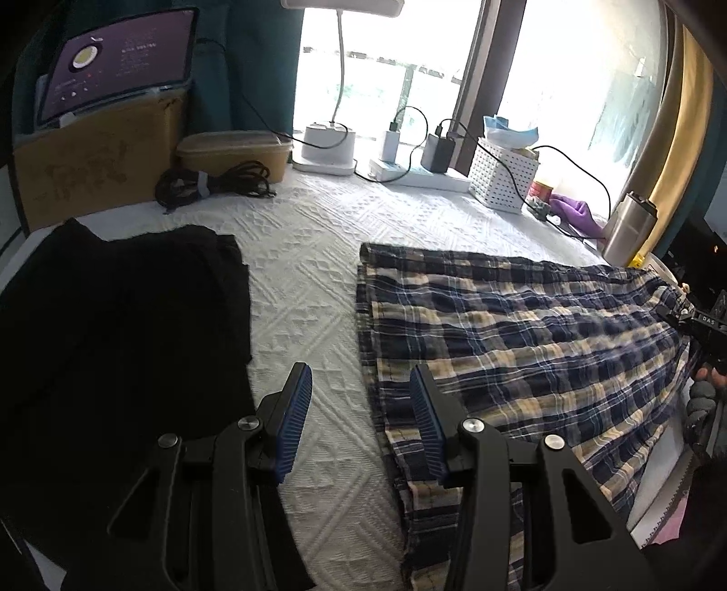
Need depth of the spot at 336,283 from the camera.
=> 22.3 centimeters.
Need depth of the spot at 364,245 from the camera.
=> 23.3 centimeters.
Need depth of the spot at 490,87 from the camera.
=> 39.3 centimeters.
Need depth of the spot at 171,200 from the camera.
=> 25.5 centimeters.
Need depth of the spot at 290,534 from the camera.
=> 9.0 centimeters.
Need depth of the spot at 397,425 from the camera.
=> 13.8 centimeters.
